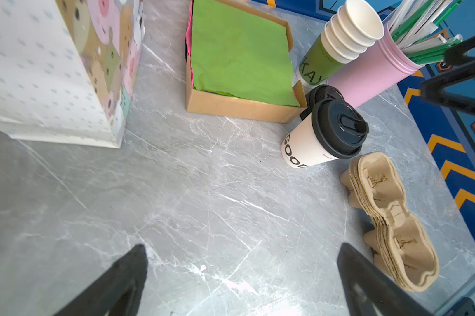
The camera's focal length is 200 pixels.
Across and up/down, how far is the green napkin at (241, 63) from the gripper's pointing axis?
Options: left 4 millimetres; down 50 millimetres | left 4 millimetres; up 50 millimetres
left 4 millimetres; up 50 millimetres

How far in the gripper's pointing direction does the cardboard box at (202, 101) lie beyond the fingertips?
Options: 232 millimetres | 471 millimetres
232 millimetres

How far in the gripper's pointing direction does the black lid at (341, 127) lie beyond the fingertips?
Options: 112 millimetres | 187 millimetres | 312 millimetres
187 millimetres

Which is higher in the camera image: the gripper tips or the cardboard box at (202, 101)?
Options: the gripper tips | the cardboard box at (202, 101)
the cardboard box at (202, 101)

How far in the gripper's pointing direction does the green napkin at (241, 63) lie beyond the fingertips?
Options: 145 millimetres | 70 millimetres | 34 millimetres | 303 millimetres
303 millimetres

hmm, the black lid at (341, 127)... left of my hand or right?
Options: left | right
right

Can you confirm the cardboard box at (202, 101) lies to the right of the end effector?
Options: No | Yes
No

